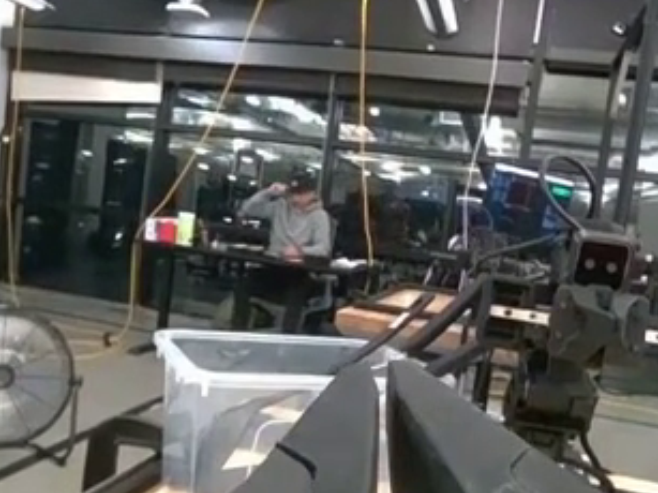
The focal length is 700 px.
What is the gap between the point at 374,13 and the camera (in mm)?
4953

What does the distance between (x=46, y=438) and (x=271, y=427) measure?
2.723 metres

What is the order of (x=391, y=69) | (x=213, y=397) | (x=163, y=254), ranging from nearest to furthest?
1. (x=213, y=397)
2. (x=163, y=254)
3. (x=391, y=69)

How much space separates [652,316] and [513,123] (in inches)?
174.77

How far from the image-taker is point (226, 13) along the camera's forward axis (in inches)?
201.28

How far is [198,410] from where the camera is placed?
542 millimetres

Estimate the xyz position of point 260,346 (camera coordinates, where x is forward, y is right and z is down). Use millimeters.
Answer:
(722, -72, 104)

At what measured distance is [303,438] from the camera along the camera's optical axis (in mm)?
77

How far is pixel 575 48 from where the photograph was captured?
4741 mm

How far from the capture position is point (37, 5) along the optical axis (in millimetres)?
5276

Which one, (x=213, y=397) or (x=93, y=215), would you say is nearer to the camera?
(x=213, y=397)

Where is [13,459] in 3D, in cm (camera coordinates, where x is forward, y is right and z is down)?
(270.0, -125.0, 84.6)

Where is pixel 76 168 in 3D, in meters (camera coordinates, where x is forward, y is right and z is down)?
(5.220, -1.899, -0.585)

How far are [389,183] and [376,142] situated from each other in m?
0.305

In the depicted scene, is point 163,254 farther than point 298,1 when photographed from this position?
No

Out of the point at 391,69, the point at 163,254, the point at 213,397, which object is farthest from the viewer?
the point at 391,69

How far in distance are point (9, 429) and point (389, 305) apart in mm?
1581

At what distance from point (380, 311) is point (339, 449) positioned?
2.128 meters

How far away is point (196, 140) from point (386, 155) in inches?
55.02

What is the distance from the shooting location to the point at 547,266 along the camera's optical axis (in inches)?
26.39

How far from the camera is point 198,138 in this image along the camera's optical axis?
16.762 ft

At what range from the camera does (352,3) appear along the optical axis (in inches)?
195.88

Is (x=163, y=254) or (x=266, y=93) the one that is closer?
(x=163, y=254)
